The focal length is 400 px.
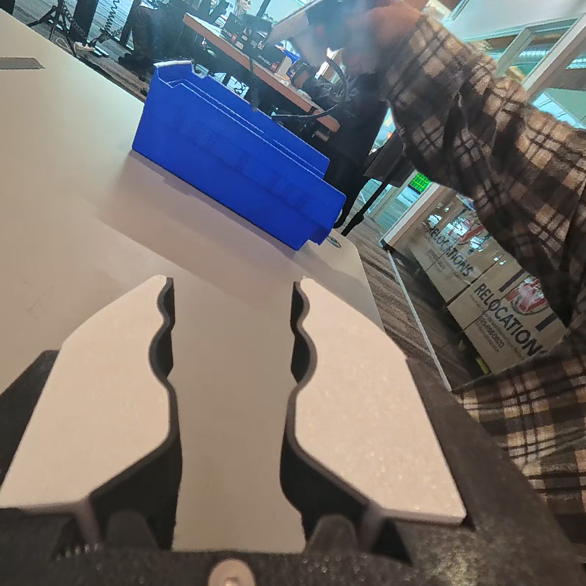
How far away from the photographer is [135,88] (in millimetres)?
3530

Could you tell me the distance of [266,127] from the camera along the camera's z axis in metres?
0.68

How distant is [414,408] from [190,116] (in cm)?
48.2

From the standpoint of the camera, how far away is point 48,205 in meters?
0.31

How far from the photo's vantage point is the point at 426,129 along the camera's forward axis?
51.8 centimetres

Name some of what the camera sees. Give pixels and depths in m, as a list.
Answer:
- blue bin [223,155]: 0.503 m

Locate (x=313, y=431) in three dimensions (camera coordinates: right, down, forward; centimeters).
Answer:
(0.3, 2.6, 7.5)

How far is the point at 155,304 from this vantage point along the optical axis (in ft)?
0.34

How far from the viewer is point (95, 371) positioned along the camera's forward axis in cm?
8.0

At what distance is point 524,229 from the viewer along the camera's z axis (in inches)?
19.83

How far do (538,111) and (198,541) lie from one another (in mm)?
552

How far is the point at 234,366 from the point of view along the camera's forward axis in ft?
0.99

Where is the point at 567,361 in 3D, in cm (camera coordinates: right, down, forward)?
(26.8, 7.1, 44.5)
